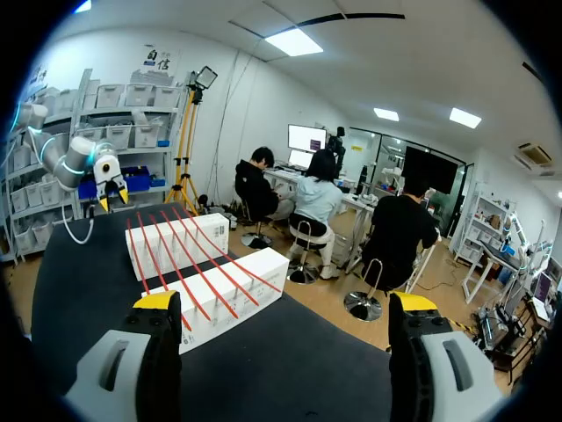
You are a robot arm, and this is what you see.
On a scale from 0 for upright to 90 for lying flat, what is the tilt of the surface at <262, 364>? 90°
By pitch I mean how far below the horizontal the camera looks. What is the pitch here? 20°
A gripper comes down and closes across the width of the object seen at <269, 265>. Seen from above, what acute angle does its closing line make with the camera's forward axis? 46°
